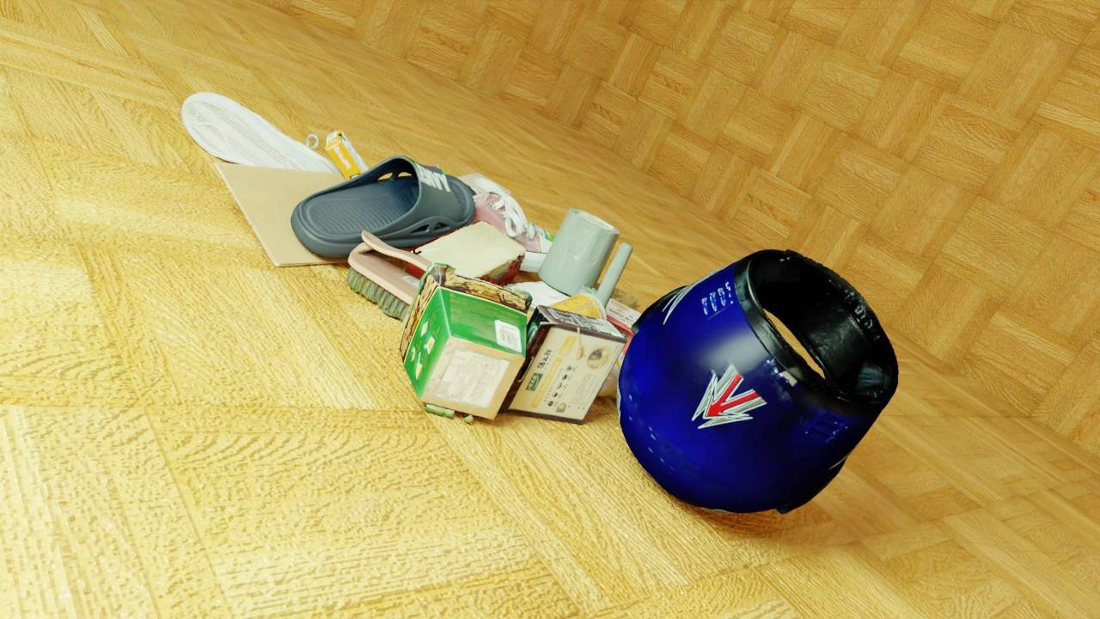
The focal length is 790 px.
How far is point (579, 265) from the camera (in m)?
1.049
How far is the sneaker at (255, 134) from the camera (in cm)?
110.2
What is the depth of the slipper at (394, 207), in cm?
98.5
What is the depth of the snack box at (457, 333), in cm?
77.6
